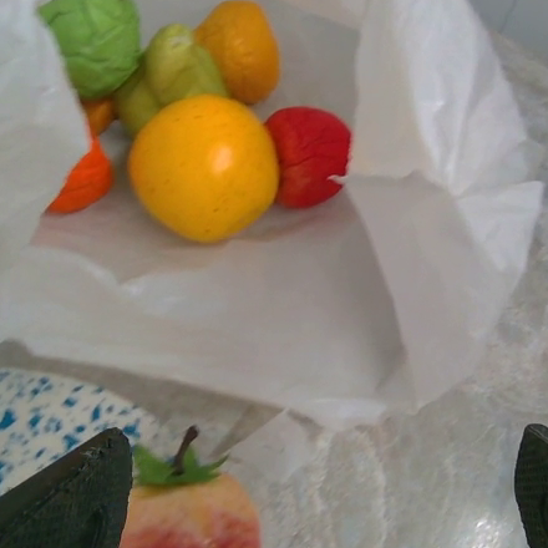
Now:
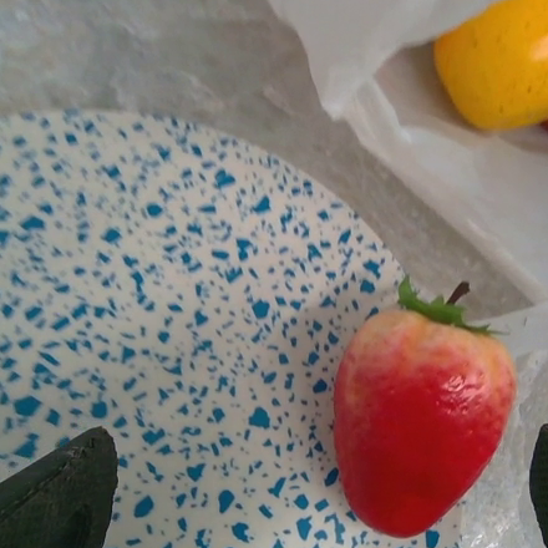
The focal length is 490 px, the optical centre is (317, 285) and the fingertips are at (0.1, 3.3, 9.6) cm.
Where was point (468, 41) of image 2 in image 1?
[147, 189]
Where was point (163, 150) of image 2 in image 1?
out of view
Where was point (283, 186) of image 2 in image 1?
[21, 392]
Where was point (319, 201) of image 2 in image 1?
[61, 391]
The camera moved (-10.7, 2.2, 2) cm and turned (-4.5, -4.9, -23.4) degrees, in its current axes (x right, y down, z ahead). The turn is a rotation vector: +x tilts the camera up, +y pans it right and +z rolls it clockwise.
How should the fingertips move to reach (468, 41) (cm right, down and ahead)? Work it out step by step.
Same point in image 1: (147, 189)
Lens distortion: small
With the camera's turn undone = (147, 189) rotated by (4.5, 4.9, 23.4) degrees = (248, 100)
Shift in x = 248 - 468 = -220 px
Pixels from centre = 248 - 317 = -69 px
Depth = (focal length * move right - pixels from centre * move ahead) / shift = (490 * (-10.7) - (-69) * 2) / (-220) = (-5243 - (-138)) / (-220) = -5105 / (-220) = 23.2 cm
Right of the camera ≈ 7.3 cm
Down from the camera ≈ -11.7 cm
From the fingertips = (right, down, depth) - fingertips = (7.3, -11.7, 23.2) - (0.1, 3.3, 9.6) = (7.2, -15.0, 13.6) cm
Would closing now pinch that exact spot? no
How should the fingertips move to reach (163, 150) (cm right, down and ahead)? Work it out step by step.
Same point in image 1: out of view, so can't triangulate
Depth ≈ 20.6 cm
Right of the camera = (x - centre x) * depth / focal length = (163 - 317) * 20.6 / 490 = -6.5 cm
Down from the camera = (y - centre y) * depth / focal length = (150 - 285) * 20.6 / 490 = -5.7 cm
From the fingertips = (right, down, depth) - fingertips = (-6.5, -5.7, 20.6) - (0.1, 3.3, 9.6) = (-6.6, -9.0, 11.0) cm
Would closing now pinch that exact spot? no
